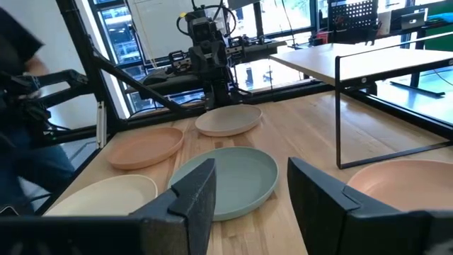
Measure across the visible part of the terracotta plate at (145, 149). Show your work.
Actual size ≈ 18.2 cm
Opposite edges: (110, 162), (183, 134)
Size in the image = √((183 − 110)² + (162 − 134)²) = 78 px
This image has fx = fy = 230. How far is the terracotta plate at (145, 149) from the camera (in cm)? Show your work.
Distance = focal length × actual size / size in the image = 230 × 18.2 / 78 = 53.7 cm
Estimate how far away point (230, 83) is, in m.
0.750
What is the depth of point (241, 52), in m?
0.591
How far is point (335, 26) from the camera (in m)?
2.020
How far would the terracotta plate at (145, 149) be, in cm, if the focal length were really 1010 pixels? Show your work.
Distance = focal length × actual size / size in the image = 1010 × 18.2 / 78 = 235.7 cm
